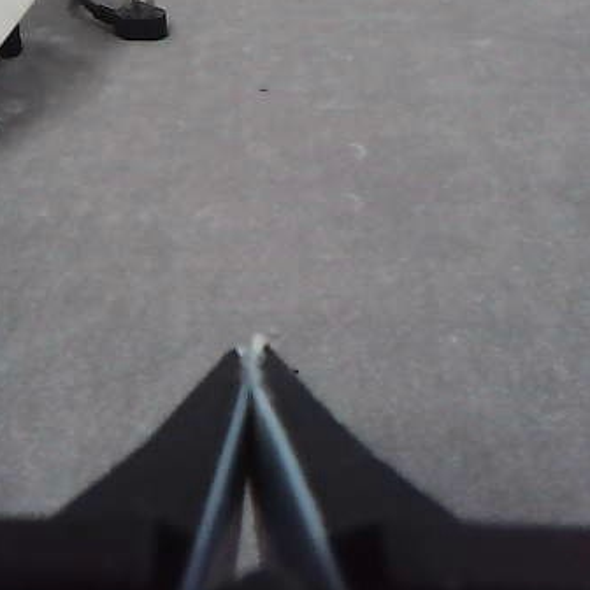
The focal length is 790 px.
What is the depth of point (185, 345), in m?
0.300
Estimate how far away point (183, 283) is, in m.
0.330
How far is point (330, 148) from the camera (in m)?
0.431
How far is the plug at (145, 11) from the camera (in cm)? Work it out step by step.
Physical size: about 3.4 cm
Edge pixels: (116, 11), (164, 11)
Size in pixels = 164 - 116 = 48 px
Depth = focal length * physical size / size in pixels = 790 * 3.4 / 48 = 56.0 cm
